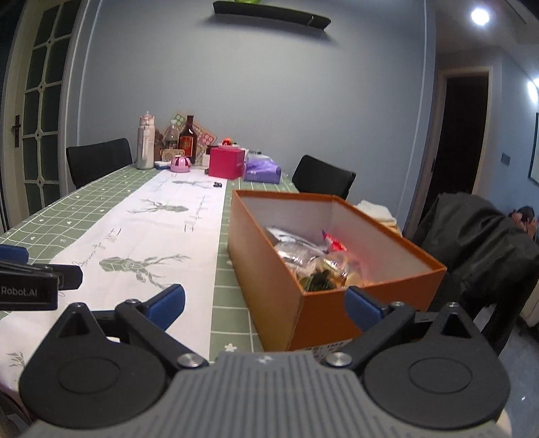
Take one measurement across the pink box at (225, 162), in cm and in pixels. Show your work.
Actual span ~ 14.4 cm
Endpoints: (210, 161), (244, 164)
Span in pixels = sqrt((244 - 210)**2 + (164 - 161)**2) = 34 px
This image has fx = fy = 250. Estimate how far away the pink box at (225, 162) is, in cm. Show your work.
Depth = focal length * actual span / span in pixels = 250 * 14.4 / 34 = 105.9 cm
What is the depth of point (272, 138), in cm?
125.7
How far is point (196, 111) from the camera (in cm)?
116.4
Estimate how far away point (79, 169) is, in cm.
76.6
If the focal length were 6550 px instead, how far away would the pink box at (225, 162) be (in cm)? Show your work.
Depth = focal length * actual span / span in pixels = 6550 * 14.4 / 34 = 2774.1 cm
